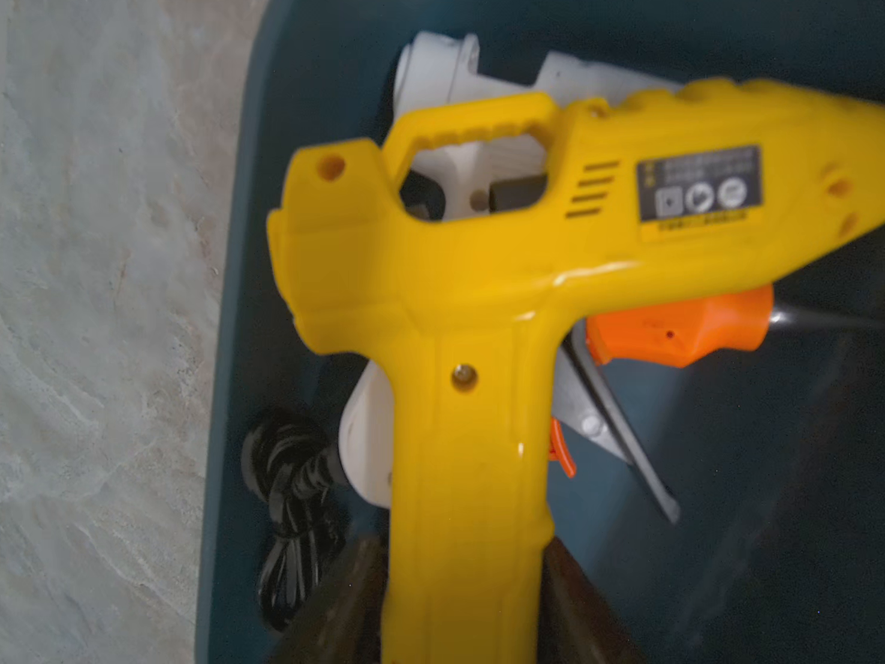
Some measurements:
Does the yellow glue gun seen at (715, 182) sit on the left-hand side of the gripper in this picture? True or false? false
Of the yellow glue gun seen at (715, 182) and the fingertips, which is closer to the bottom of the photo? the fingertips
